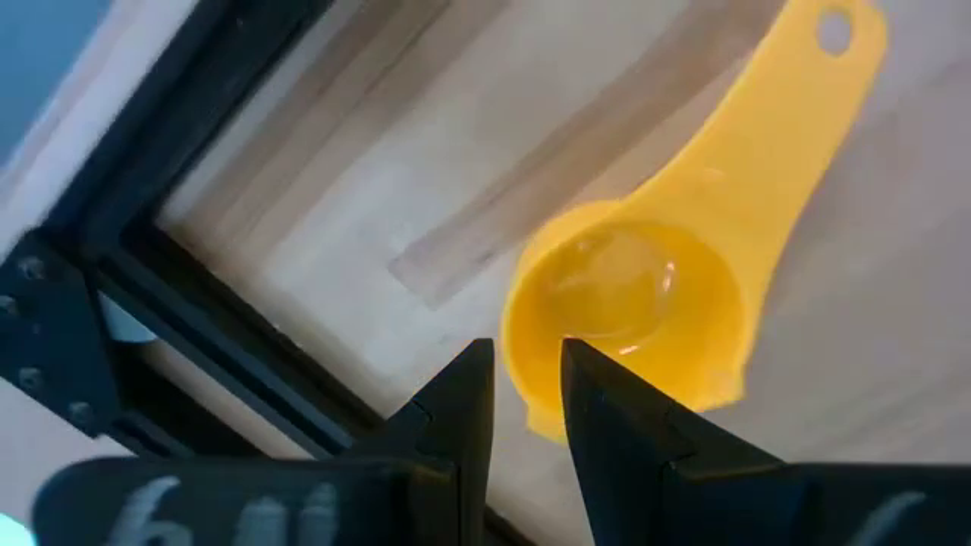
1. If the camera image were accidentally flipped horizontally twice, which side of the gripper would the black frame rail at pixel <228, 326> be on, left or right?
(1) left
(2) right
(1)
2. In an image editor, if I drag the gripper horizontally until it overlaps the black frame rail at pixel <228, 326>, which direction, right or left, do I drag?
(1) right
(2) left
(2)
